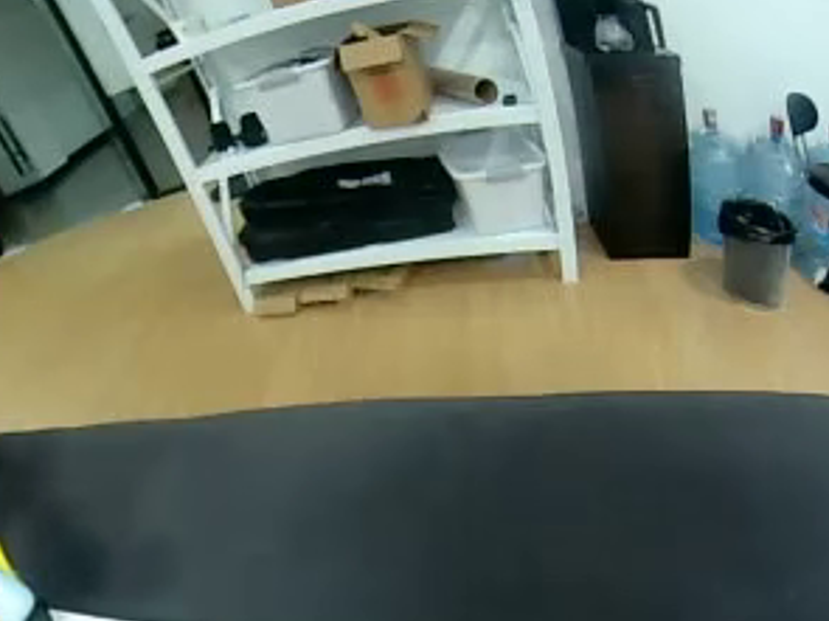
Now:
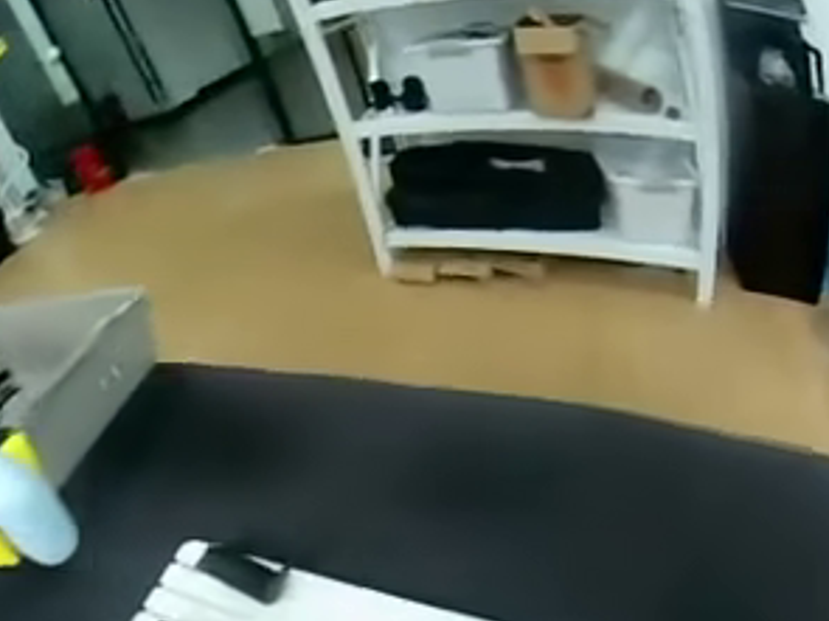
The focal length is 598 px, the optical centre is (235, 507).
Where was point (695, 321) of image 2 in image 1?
[564, 298]
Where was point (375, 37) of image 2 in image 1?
[213, 80]
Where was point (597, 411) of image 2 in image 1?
[364, 401]
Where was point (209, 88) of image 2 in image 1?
[76, 154]
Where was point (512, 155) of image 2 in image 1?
[359, 173]
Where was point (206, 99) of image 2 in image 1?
[74, 166]
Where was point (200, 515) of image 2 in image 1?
out of view
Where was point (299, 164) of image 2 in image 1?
[159, 217]
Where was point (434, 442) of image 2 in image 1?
[199, 465]
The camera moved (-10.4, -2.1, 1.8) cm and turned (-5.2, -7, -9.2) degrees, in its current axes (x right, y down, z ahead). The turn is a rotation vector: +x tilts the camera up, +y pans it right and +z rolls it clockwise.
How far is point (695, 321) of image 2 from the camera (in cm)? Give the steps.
Same point in image 1: (564, 298)
Lens distortion: too large to triangulate
Depth ≈ 131.1 cm
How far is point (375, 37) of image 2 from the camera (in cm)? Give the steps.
Same point in image 1: (213, 80)
Lens distortion: too large to triangulate
Depth ≈ 156.7 cm
